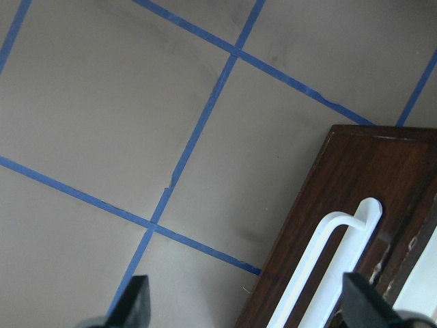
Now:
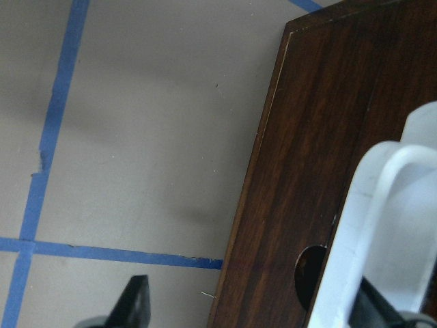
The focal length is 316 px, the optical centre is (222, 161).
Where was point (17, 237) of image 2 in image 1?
[149, 220]
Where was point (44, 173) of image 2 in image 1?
[171, 189]
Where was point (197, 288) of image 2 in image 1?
[240, 283]
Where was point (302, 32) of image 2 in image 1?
[337, 134]
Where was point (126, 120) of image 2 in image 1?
[220, 168]
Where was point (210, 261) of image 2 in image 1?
[252, 267]
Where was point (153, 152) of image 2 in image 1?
[231, 189]
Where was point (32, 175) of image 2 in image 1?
[165, 188]
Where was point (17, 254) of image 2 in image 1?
[146, 229]
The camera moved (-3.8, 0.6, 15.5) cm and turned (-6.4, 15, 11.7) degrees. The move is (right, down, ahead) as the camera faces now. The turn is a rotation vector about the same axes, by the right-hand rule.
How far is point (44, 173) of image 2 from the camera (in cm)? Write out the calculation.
Match in image 1: (171, 189)
Lens distortion: small
Corrected for the turn = (171, 189) rotated by (6.4, -15, -11.7) degrees = (85, 174)
Disparity in x = 85 - 44 = 41 px
Pixels from centre = 85 - 222 = -137 px
Depth = (focal length * move right - pixels from centre * move ahead) / disparity = (316 * (-3.8) - (-137) * 15.5) / 41 = (-1200.8 - (-2123.5)) / 41 = 922.7 / 41 = 22.5 cm
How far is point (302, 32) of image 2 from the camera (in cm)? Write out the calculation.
Match in image 1: (337, 134)
Lens distortion: small
Corrected for the turn = (337, 134) rotated by (6.4, -15, -11.7) degrees = (240, 87)
Disparity in x = 240 - 302 = -62 px
Pixels from centre = 240 - 222 = 18 px
Depth = (focal length * move right - pixels from centre * move ahead) / disparity = (316 * (-3.8) - 18 * 15.5) / (-62) = (-1200.8 - 279) / (-62) = -1479.8 / (-62) = 23.9 cm
